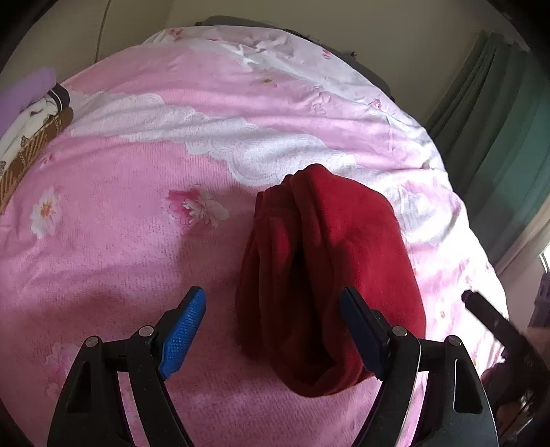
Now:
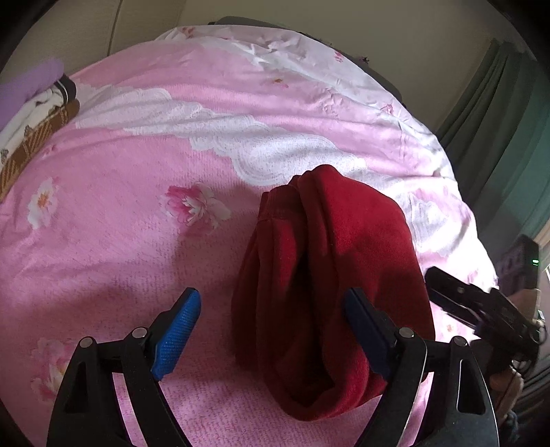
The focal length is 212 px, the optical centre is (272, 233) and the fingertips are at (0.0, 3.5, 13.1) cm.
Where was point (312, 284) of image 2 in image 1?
[306, 275]
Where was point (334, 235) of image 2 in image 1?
[327, 230]
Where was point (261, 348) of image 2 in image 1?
[265, 335]
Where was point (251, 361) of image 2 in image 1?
[257, 349]
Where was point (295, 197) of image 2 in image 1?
[288, 195]
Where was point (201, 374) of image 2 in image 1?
[211, 364]
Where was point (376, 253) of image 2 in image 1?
[367, 245]
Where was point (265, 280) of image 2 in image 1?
[265, 274]
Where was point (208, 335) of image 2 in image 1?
[215, 328]
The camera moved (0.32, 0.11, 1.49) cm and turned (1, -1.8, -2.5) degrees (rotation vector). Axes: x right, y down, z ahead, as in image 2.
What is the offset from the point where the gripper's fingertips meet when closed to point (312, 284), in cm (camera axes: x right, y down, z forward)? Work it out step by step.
Same point in image 1: (306, 275)
Lens distortion: small
With the camera's turn undone = (306, 275) rotated by (-1, 1.8, 2.5) degrees = (311, 281)
Parallax in y = 281 - 284 = -3 px, too small to triangulate
Depth by eye ≈ 13.1 cm
Right of the camera = (x - centre x) * depth / focal length = (312 - 272) * 13.1 / 212 = 2.5 cm
Down from the camera = (y - centre y) * depth / focal length = (284 - 233) * 13.1 / 212 = 3.2 cm
Offset = (right, down, depth) - fingertips = (2.5, 3.2, 13.1) - (0.0, 3.5, 13.1) = (2.5, -0.3, 0.0) cm
Between the fingers? maybe
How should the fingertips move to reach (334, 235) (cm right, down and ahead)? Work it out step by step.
Same point in image 1: (327, 230)
Lens distortion: small
With the camera's turn undone = (327, 230) rotated by (-1, 1.8, 2.5) degrees = (334, 236)
Parallax in y = 236 - 235 = 1 px, too small to triangulate
Depth by eye ≈ 13.7 cm
Right of the camera ≈ 4.2 cm
Down from the camera ≈ 0.1 cm
Offset = (right, down, depth) - fingertips = (4.2, 0.1, 13.7) - (0.0, 3.5, 13.1) = (4.2, -3.4, 0.6) cm
Between the fingers? no
